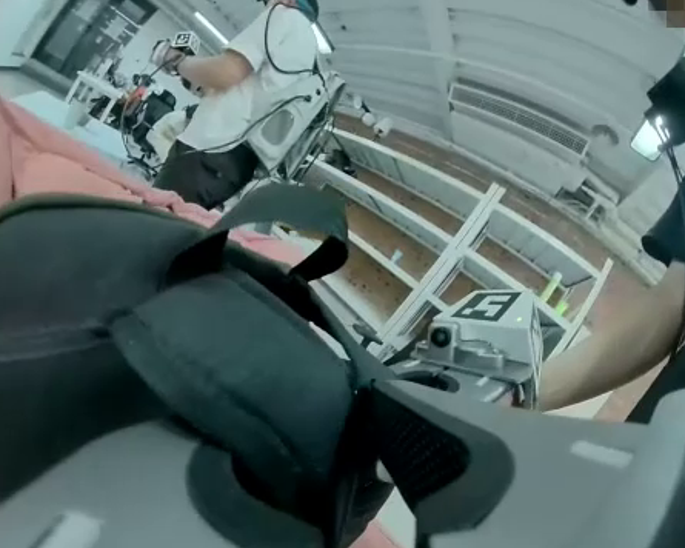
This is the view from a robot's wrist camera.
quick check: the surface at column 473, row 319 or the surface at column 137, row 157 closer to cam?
Comparing the surface at column 473, row 319 and the surface at column 137, row 157, the smaller distance from the camera belongs to the surface at column 473, row 319.
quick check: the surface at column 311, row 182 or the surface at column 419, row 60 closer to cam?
Comparing the surface at column 311, row 182 and the surface at column 419, row 60, the smaller distance from the camera belongs to the surface at column 419, row 60.
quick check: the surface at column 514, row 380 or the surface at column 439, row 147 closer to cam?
Comparing the surface at column 514, row 380 and the surface at column 439, row 147, the smaller distance from the camera belongs to the surface at column 514, row 380.
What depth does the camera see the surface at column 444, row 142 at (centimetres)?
The depth of the surface at column 444, row 142 is 238cm.
